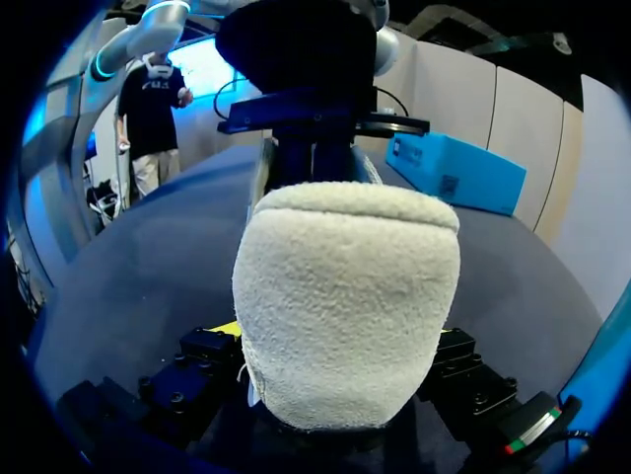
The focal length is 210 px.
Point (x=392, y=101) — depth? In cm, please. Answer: 140.0 cm.
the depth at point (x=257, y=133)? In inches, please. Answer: 66.9 in.
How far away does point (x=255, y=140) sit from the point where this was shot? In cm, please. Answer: 173.1 cm.
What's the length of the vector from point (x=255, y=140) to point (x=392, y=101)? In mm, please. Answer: 1302 mm.
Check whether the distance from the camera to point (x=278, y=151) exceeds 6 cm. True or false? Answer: True.
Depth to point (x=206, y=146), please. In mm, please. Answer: 1641 mm.
